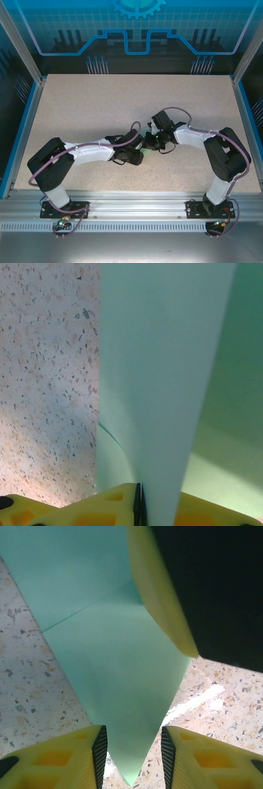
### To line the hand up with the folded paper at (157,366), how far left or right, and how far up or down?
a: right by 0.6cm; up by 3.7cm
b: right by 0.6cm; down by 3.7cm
a

